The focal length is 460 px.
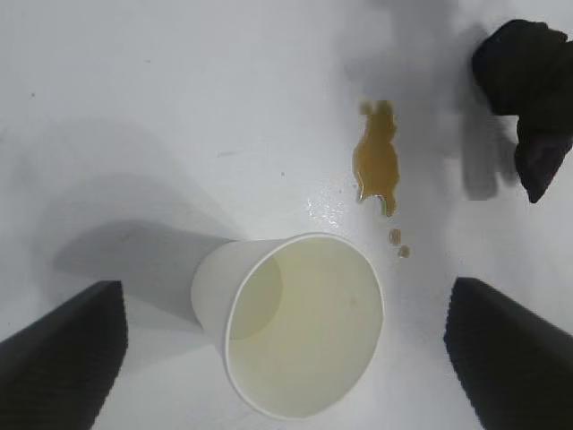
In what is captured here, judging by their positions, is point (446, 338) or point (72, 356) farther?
point (446, 338)

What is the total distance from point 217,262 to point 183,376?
6.4 centimetres

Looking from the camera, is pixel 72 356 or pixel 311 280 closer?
pixel 72 356

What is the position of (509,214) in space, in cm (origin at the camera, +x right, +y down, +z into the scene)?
(16.2, 0.9, 34.6)

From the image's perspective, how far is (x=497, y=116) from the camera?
338 mm

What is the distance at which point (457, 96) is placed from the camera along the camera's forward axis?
12.56 inches

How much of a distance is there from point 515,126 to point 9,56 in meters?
0.32

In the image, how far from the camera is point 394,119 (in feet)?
0.95

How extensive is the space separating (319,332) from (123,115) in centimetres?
13.3

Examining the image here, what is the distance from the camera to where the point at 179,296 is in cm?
22.3

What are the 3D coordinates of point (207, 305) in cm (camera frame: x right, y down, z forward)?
(-3.4, 4.1, 18.5)

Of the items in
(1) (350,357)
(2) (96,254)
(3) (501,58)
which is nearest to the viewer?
(1) (350,357)

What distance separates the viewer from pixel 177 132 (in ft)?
0.73

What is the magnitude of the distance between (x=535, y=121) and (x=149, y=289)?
0.27 meters

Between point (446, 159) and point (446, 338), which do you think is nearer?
point (446, 338)

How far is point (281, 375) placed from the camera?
18.8 cm

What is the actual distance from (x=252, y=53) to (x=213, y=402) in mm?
179

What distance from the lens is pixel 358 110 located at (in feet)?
0.91

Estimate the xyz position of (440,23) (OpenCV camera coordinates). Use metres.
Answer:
(0.098, -0.119, 0.310)

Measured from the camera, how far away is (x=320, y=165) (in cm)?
26.4

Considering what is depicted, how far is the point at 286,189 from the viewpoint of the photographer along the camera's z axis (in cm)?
25.3

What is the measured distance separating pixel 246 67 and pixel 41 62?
94mm

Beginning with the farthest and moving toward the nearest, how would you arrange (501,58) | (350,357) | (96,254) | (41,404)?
(501,58)
(96,254)
(350,357)
(41,404)
